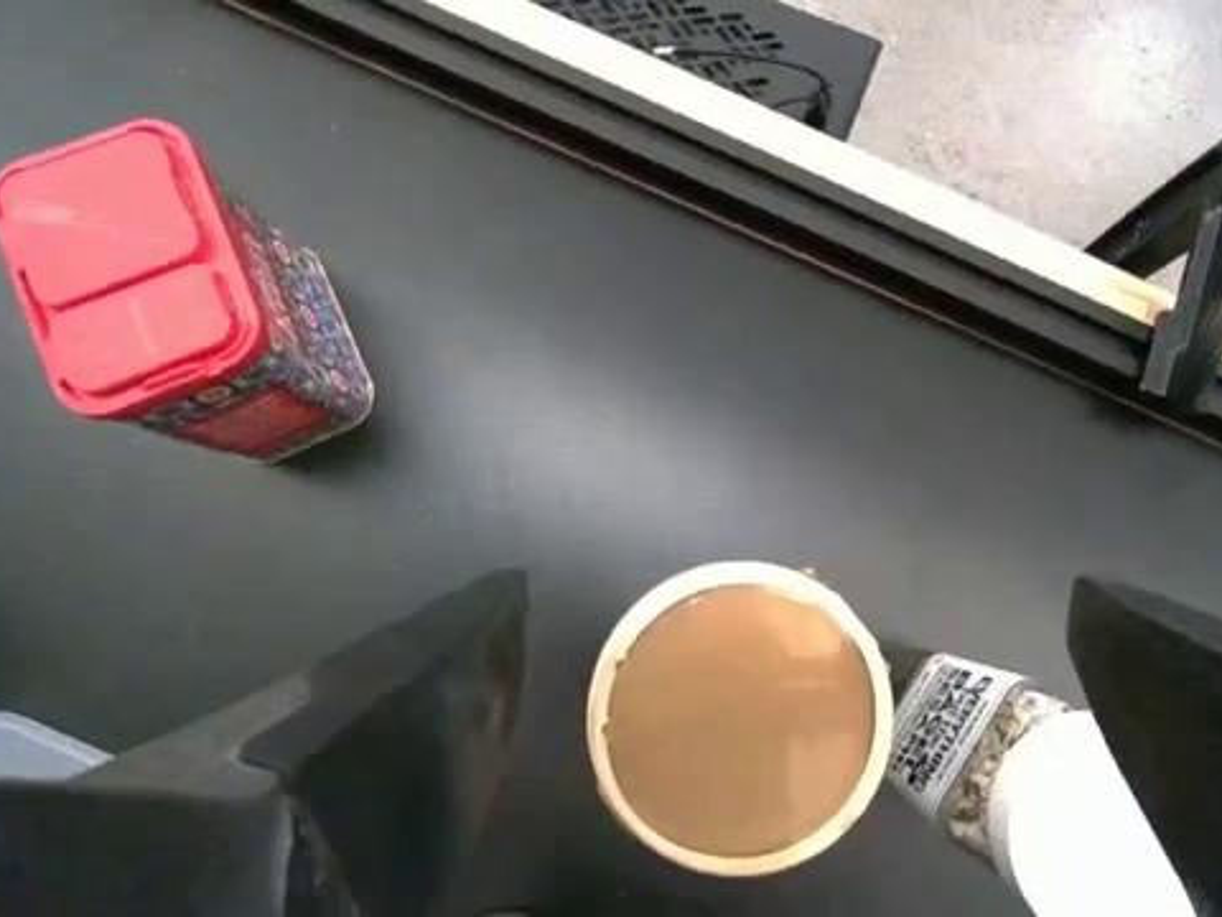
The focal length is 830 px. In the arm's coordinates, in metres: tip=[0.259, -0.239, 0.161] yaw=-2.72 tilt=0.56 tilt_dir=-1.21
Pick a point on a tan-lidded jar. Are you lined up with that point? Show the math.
Tan-lidded jar: pixel (739, 719)
Where the gripper would land: (772, 611)
Gap right in the picture ~ -0.005 m
Gap up in the picture ~ -0.019 m
Picture right, in the arm's axes = (cos(yaw), sin(yaw)) = (cos(-2.72), sin(-2.72)) = (-0.912, -0.409)
Picture up, in the arm's axes = (-sin(yaw), cos(yaw)) = (0.409, -0.912)
Move = gap right * picture right + gap up * picture up = -0.005 * (-0.912, -0.409) + (-0.019) * (0.409, -0.912) = (-0.003, 0.019) m
New position = tip + move = (0.259, -0.239) + (-0.003, 0.019) = (0.256, -0.220) m
Distance to move = sqrt((-0.003)**2 + 0.019**2) = 0.019 m
Lined up (within 0.02 m)? 0.019 < 0.02, so yes
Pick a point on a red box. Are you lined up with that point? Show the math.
Red box: pixel (166, 289)
Where the gripper would land: (772, 611)
Gap right in the picture ~ -0.137 m
Gap up in the picture ~ 0.073 m
Picture right, in the arm's axes = (cos(yaw), sin(yaw)) = (cos(-2.72), sin(-2.72)) = (-0.912, -0.409)
Picture up, in the arm's axes = (-sin(yaw), cos(yaw)) = (0.409, -0.912)
Move = gap right * picture right + gap up * picture up = -0.137 * (-0.912, -0.409) + 0.073 * (0.409, -0.912) = (0.155, -0.011) m
New position = tip + move = (0.259, -0.239) + (0.155, -0.011) = (0.414, -0.250) m
Distance to move = sqrt(0.155**2 + (-0.011)**2) = 0.155 m
Lined up (within 0.02 m)? 0.155 >= 0.02, so no
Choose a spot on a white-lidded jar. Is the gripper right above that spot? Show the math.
White-lidded jar: pixel (1062, 796)
Where the gripper would land: (772, 611)
Gap right in the picture ~ 0.058 m
Gap up in the picture ~ -0.035 m
Picture right, in the arm's axes = (cos(yaw), sin(yaw)) = (cos(-2.72), sin(-2.72)) = (-0.912, -0.409)
Picture up, in the arm's axes = (-sin(yaw), cos(yaw)) = (0.409, -0.912)
Move = gap right * picture right + gap up * picture up = 0.058 * (-0.912, -0.409) + (-0.035) * (0.409, -0.912) = (-0.067, 0.008) m
New position = tip + move = (0.259, -0.239) + (-0.067, 0.008) = (0.192, -0.231) m
Distance to move = sqrt((-0.067)**2 + 0.008**2) = 0.067 m
Lined up (within 0.02 m)? 0.067 >= 0.02, so no
